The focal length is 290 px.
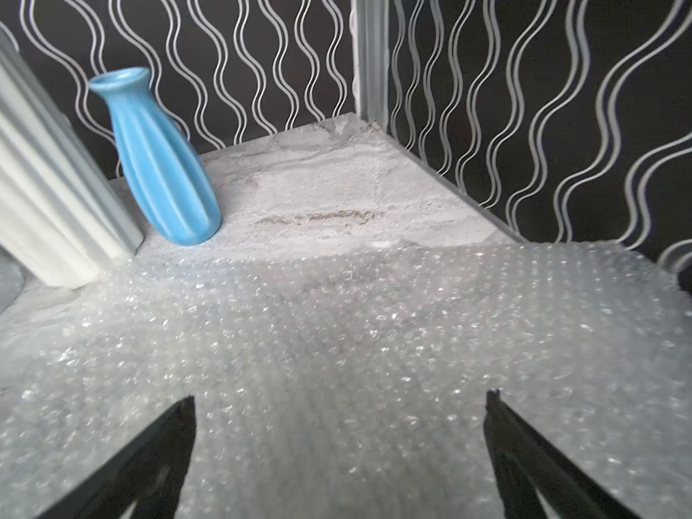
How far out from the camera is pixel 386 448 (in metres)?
0.150

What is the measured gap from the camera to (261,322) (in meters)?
0.206

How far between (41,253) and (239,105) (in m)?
0.293

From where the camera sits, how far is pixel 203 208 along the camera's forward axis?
252mm

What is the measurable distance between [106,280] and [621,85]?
404 mm

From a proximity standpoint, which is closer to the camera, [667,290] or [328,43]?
[667,290]

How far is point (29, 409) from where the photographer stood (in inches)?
6.97

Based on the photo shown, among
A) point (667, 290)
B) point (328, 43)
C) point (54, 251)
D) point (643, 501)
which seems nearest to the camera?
point (643, 501)

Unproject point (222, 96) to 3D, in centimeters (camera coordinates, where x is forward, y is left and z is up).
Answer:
(40.1, 17.1, 21.1)

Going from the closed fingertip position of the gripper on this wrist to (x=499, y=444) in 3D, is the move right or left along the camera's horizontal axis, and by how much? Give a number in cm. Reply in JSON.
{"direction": "right", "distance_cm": 4.6}

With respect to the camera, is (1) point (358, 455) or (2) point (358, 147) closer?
(1) point (358, 455)

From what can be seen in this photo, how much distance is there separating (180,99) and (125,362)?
332mm

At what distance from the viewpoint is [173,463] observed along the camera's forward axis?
0.084 metres

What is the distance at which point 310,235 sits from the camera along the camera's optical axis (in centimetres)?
26.6

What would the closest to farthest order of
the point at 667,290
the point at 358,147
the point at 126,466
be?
1. the point at 126,466
2. the point at 667,290
3. the point at 358,147

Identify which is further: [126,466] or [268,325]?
[268,325]

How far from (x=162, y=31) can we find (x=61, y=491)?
0.414m

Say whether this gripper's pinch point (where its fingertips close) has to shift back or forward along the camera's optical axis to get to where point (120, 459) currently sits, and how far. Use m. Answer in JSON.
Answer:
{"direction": "back", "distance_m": 0.026}

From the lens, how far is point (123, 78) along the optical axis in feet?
0.631

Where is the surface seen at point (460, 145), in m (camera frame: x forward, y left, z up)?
(0.338, -0.134, 0.125)

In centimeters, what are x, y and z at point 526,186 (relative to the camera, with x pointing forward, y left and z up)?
(27.3, -16.9, 6.4)

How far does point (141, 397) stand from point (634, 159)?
346 millimetres

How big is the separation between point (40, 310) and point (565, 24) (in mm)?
445

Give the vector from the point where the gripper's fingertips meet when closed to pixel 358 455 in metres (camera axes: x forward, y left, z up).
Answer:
(0.053, -0.006, -0.043)

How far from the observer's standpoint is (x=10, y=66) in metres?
0.173

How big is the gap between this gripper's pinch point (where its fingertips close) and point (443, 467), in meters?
0.081

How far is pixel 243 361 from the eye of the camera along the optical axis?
0.187 metres
